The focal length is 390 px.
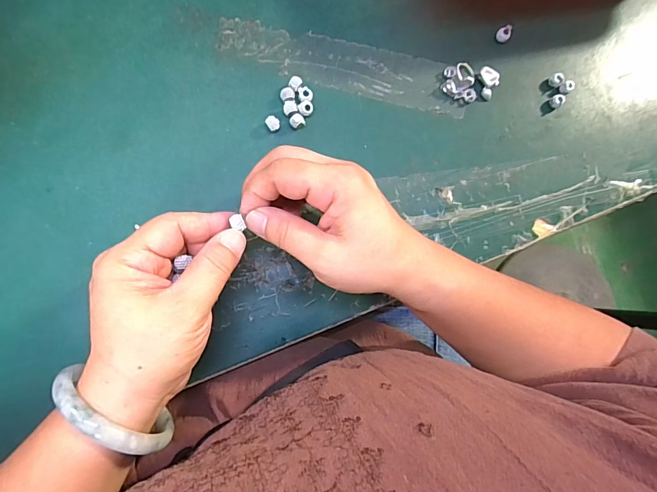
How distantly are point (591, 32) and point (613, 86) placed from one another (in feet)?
0.170

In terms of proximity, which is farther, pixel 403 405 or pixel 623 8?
pixel 623 8

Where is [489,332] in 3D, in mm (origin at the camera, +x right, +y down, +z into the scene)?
(101, 54, 244)

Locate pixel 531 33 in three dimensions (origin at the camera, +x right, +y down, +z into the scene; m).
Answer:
(0.171, -0.178, 0.328)

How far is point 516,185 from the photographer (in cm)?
31.2

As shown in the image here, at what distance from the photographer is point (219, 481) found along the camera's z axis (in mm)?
167

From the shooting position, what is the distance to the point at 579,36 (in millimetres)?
337

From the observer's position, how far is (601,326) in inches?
10.23

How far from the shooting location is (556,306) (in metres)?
0.262

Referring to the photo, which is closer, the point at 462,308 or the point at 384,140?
the point at 462,308

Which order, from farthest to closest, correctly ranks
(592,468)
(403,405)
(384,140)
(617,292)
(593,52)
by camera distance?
(617,292), (593,52), (384,140), (403,405), (592,468)

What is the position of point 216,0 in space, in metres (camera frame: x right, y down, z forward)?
(-0.086, -0.189, 0.300)

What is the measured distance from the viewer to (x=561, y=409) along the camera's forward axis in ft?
0.588

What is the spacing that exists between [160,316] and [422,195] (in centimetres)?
20.4

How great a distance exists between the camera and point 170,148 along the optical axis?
11.14 inches

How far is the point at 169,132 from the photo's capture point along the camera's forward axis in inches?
11.21

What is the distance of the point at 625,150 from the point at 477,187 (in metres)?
0.137

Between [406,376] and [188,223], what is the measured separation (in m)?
0.146

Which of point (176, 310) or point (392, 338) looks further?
point (392, 338)

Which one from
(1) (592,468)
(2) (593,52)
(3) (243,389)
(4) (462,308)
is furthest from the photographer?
(2) (593,52)

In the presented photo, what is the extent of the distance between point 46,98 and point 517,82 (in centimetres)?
35.8

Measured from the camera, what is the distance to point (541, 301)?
261 millimetres

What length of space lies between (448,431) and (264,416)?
0.099 meters
